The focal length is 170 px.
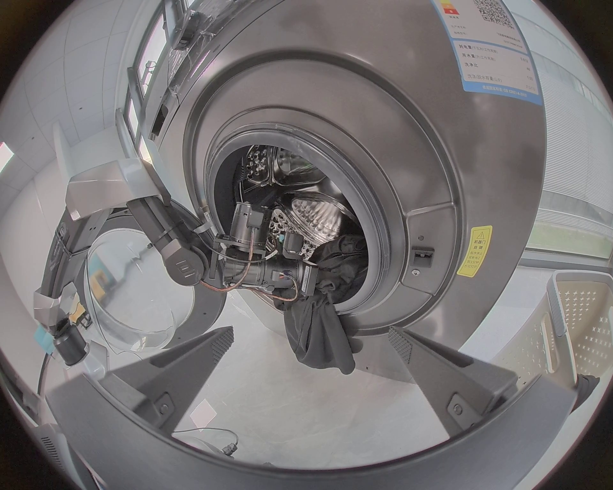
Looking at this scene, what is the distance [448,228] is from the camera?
112 millimetres

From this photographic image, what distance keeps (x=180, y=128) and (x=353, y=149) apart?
0.901 ft

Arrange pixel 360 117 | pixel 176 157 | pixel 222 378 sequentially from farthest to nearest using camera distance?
pixel 222 378
pixel 176 157
pixel 360 117

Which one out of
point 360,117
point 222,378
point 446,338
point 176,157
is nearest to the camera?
point 360,117

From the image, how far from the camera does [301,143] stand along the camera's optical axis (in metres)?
0.13

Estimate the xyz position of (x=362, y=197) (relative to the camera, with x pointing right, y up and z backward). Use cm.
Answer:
(4.7, 4.0, -13.7)

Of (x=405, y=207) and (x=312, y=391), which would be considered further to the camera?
(x=312, y=391)

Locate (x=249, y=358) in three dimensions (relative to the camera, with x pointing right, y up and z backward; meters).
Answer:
(-0.222, -0.439, -0.538)

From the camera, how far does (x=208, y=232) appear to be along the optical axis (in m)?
0.34

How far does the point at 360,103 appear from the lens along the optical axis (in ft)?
0.31

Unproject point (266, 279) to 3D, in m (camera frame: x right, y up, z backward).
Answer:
(-0.060, -0.051, -0.235)

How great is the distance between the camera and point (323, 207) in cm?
53.3

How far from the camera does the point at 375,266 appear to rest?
0.17m

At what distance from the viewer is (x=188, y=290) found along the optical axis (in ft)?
1.10

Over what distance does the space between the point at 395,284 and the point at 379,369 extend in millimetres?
335

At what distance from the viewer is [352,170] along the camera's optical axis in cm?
12.9

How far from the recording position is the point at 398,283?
0.18 m

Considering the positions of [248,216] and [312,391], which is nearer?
[248,216]

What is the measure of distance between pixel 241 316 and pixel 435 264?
796 millimetres

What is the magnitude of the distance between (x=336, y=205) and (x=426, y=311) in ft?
1.24

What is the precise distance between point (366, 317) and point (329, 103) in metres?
0.28

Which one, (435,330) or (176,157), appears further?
(176,157)
